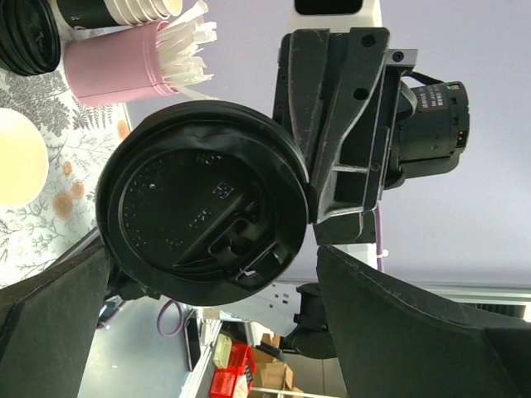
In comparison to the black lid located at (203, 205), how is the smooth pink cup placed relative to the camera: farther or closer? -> Farther
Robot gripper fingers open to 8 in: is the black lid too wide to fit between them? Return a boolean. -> False
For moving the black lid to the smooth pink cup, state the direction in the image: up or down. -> Up
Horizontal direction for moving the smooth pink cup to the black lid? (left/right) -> Right
